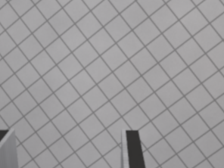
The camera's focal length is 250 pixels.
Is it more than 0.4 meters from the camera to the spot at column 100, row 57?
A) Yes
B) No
B) No
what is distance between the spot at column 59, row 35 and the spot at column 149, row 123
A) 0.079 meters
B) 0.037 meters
A) 0.079 meters
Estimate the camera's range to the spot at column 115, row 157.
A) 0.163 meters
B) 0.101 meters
A) 0.163 meters
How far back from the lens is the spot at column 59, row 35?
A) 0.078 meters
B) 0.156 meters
B) 0.156 meters
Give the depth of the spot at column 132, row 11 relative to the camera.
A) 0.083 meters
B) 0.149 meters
B) 0.149 meters
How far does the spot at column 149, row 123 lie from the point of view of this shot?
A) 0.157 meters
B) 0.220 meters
A) 0.157 meters
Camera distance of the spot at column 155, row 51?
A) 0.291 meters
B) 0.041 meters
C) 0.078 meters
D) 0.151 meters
D) 0.151 meters
